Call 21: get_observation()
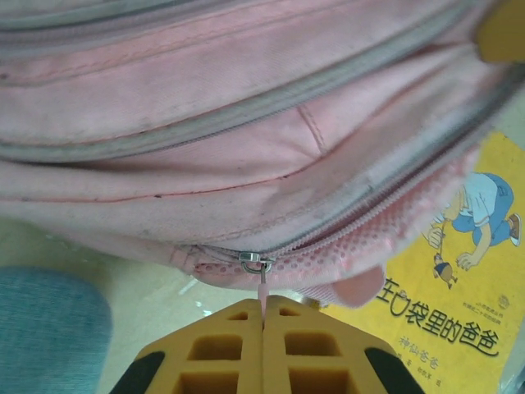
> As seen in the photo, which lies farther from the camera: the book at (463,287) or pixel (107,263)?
the book at (463,287)
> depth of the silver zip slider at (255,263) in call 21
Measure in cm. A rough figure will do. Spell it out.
eleven centimetres
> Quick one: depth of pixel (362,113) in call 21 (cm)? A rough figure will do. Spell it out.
twelve centimetres
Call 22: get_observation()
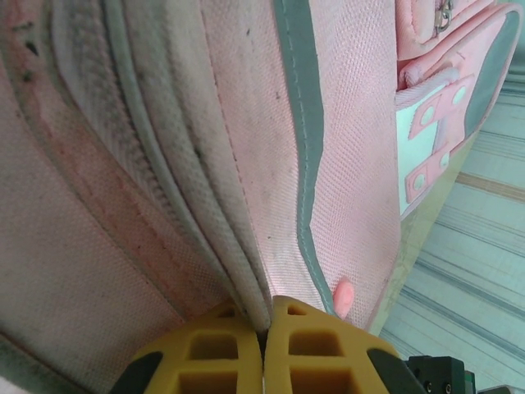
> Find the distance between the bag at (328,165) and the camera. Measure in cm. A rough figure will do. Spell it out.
fourteen centimetres
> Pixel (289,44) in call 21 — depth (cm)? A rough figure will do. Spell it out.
eleven centimetres
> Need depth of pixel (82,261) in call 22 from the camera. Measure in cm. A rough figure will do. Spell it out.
seven centimetres
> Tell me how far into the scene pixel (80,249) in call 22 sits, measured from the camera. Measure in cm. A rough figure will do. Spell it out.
seven centimetres
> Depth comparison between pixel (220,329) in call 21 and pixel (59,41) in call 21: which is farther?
pixel (59,41) in call 21
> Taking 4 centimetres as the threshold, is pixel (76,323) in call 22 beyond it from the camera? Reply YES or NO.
YES
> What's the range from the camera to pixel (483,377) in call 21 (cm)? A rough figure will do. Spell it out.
twenty-one centimetres
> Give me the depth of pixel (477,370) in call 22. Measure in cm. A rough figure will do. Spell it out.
sixty-four centimetres
